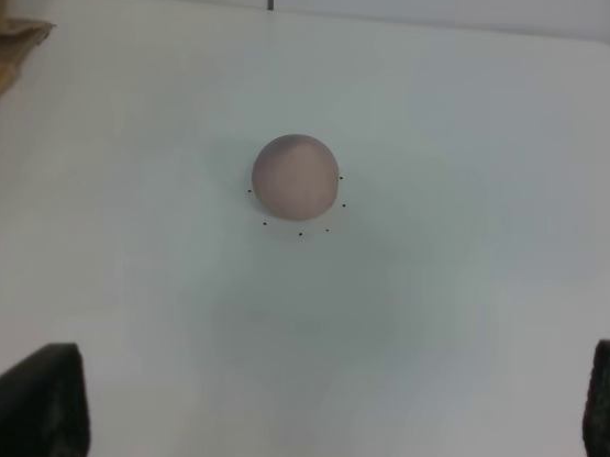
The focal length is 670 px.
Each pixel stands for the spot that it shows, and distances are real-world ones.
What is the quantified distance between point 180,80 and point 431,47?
0.25 meters

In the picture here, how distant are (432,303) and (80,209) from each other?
0.895ft

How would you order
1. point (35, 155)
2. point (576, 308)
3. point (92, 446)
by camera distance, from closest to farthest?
1. point (92, 446)
2. point (576, 308)
3. point (35, 155)

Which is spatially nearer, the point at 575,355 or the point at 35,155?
the point at 575,355

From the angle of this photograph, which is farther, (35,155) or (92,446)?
(35,155)

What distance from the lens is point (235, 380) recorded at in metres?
0.43

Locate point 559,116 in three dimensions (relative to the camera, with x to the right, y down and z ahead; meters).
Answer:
(0.231, -0.101, 0.607)

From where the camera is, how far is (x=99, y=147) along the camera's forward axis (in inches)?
22.08

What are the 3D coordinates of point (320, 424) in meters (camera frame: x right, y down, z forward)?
(0.009, 0.119, 0.409)

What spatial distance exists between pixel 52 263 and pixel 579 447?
1.208 ft

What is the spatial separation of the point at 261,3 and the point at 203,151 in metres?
0.23

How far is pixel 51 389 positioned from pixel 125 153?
18.74 inches

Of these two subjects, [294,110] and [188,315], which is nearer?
[188,315]

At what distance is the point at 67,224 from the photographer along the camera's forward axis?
0.51 meters

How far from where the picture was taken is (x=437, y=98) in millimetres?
619

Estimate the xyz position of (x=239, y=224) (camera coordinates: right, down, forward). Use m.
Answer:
(-0.050, -0.003, 0.511)

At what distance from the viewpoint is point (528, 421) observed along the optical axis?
1.362 ft

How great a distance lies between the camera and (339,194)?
534 millimetres

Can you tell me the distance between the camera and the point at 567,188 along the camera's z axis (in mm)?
547

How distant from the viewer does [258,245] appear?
498mm

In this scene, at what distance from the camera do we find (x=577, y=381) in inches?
17.05

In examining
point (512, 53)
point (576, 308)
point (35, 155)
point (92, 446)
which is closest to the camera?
point (92, 446)

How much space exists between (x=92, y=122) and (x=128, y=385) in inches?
10.09
